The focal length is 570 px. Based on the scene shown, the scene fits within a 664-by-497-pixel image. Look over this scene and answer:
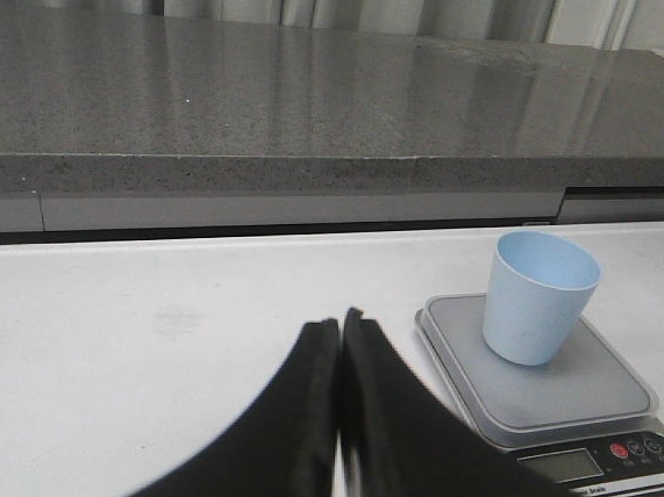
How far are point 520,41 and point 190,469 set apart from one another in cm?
135.9

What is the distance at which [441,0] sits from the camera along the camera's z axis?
121.6 centimetres

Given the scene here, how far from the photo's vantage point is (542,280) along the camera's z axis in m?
0.45

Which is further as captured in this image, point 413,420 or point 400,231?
point 400,231

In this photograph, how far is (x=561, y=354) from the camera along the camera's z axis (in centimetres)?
45.6

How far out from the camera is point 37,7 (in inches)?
39.08

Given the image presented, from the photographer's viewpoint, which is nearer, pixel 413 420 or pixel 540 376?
pixel 413 420

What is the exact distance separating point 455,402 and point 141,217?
1.169 ft

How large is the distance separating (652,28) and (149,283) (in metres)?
1.31

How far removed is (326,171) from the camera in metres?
0.59

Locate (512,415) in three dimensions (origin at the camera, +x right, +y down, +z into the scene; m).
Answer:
(0.124, 0.115, 0.398)

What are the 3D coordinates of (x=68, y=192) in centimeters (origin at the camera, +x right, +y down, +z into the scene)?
(-25.1, -5.4, 54.8)

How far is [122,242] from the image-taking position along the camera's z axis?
0.59m

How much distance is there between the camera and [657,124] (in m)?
0.82

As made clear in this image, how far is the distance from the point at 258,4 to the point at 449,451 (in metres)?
1.13

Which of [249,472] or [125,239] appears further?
[125,239]

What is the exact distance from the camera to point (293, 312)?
0.52m

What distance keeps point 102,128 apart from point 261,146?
0.16 meters

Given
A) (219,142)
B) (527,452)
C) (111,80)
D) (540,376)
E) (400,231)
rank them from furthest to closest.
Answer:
(111,80)
(400,231)
(219,142)
(540,376)
(527,452)

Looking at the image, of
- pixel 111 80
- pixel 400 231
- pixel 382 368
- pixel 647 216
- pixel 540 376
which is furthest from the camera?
pixel 647 216

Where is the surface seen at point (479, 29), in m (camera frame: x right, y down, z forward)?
(0.322, -0.479, 1.230)

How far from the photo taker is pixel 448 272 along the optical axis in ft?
1.99

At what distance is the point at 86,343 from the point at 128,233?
0.529 feet
